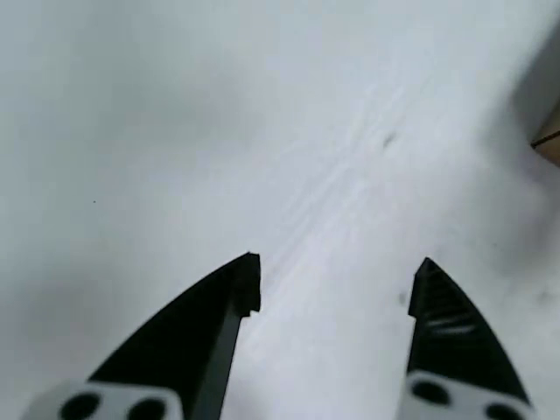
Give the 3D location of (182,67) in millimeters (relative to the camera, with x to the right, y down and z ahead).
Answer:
(-69, -99, 279)

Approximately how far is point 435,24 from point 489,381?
0.929 feet

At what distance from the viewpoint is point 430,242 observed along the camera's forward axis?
0.864 ft

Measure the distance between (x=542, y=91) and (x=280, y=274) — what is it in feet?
0.755

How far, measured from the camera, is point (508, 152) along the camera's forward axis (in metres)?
0.276

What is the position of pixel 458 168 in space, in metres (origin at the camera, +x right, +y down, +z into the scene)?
(0.122, -0.028, 0.273)

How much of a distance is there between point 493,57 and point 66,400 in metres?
0.327

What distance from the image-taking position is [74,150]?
10.51 inches

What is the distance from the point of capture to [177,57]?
28.0cm

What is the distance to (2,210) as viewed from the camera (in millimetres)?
259

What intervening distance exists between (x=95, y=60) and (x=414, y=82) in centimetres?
22.5

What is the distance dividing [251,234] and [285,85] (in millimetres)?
108

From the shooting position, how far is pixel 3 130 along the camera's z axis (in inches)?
10.55

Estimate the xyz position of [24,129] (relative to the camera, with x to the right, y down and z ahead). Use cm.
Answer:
(-17.3, -5.4, 26.9)

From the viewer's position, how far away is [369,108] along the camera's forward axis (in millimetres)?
278

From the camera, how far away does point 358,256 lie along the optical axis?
0.260 metres

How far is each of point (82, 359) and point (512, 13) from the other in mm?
387

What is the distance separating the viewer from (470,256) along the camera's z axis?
26.3 cm
